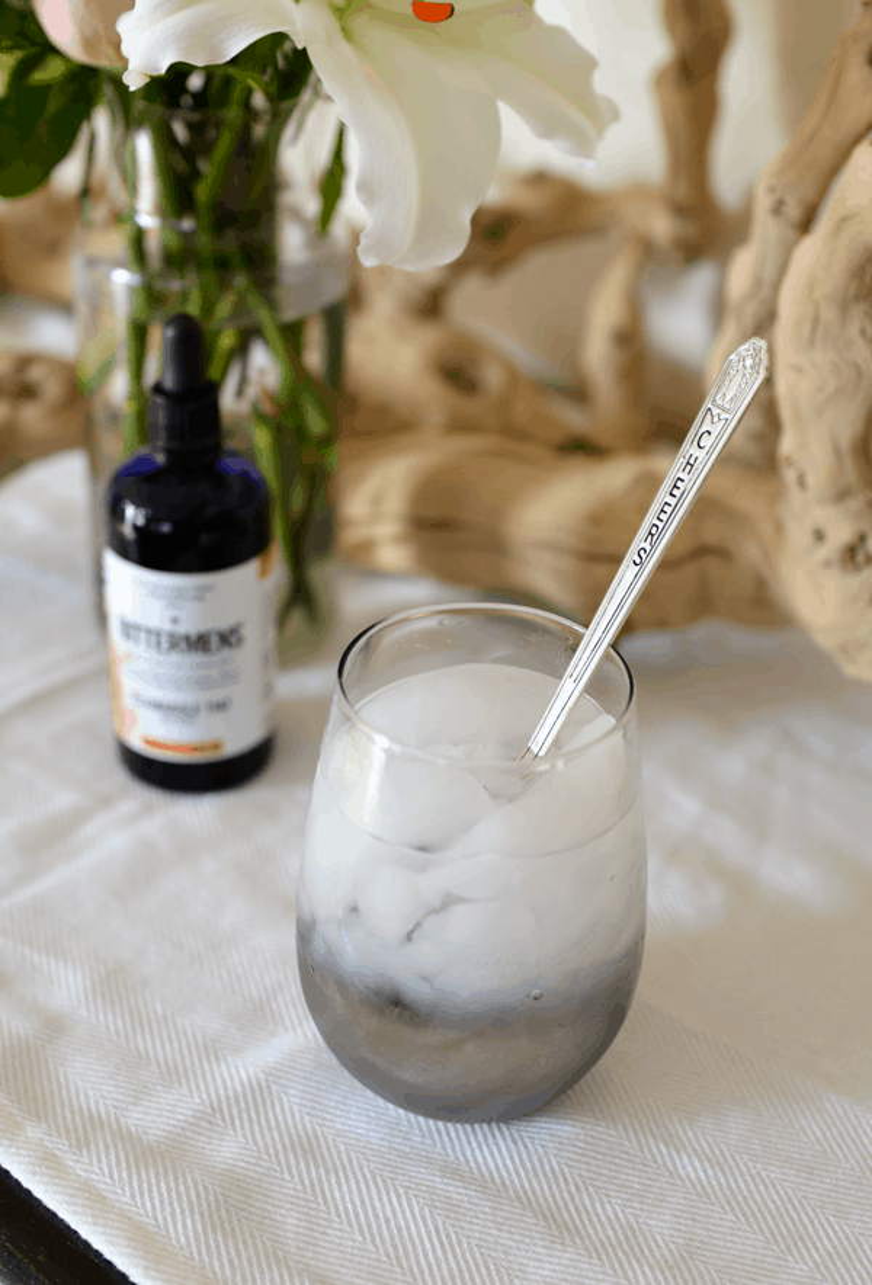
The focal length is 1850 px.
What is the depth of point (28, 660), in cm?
71.1
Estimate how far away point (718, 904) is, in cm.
60.8
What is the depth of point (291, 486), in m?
0.691
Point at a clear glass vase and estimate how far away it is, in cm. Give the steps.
Location: (244, 301)
Opposite edges: (188, 109), (288, 659)
Size in pixels = sqrt((288 - 188)^2 + (659 - 109)^2) = 559 px
Real size ≈ 19.8 cm
Distance from the camera = focal length * real size / size in pixels = 1850 * 19.8 / 559 = 65.5 cm
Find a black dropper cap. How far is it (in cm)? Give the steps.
Location: (185, 394)
Opposite edges: (182, 313), (186, 454)
Size in pixels = sqrt((186 - 182)^2 + (454 - 313)^2) = 141 px
Real size ≈ 4.5 cm
Distance from the camera = focal length * real size / size in pixels = 1850 * 4.5 / 141 = 59.0 cm
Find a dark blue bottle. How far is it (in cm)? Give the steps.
Location: (191, 592)
Opposite edges: (182, 313), (195, 788)
Size in pixels = sqrt((195 - 182)^2 + (788 - 313)^2) = 475 px
Real size ≈ 15.7 cm
Distance from the camera = focal length * real size / size in pixels = 1850 * 15.7 / 475 = 61.1 cm
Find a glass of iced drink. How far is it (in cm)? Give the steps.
Location: (473, 865)
Opposite edges: (464, 1118), (477, 603)
Size in pixels = sqrt((477 - 464)^2 + (1118 - 603)^2) = 515 px
Real size ≈ 13.6 cm
Distance from the camera = focal length * real size / size in pixels = 1850 * 13.6 / 515 = 48.9 cm
